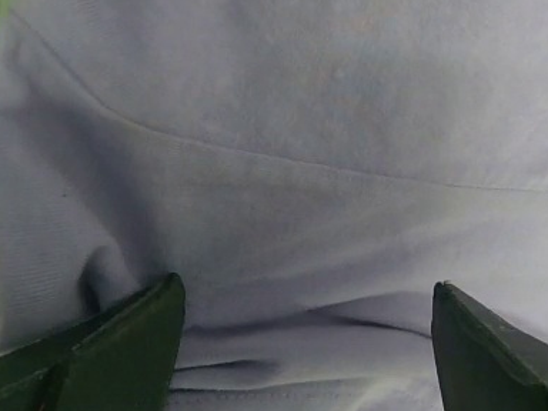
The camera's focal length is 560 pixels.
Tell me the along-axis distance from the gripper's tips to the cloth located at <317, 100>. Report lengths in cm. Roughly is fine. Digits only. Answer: 3
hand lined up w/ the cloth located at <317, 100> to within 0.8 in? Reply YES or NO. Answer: NO.
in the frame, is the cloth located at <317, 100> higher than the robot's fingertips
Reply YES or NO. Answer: YES.
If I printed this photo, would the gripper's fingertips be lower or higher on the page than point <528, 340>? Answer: Higher.
